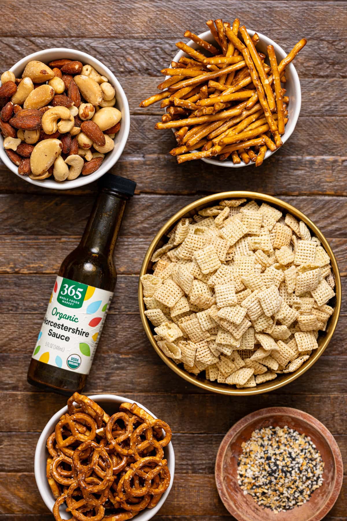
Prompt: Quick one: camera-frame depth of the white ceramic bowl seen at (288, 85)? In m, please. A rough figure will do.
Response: ~0.56 m

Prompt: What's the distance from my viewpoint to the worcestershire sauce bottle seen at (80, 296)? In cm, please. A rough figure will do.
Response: ~55 cm

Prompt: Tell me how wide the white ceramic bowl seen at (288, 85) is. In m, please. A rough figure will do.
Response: ~0.11 m

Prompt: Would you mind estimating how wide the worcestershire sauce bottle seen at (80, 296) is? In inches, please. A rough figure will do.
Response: ~2 in

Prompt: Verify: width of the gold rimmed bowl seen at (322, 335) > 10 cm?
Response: yes

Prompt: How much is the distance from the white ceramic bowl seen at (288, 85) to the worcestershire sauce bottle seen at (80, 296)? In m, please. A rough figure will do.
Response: ~0.23 m

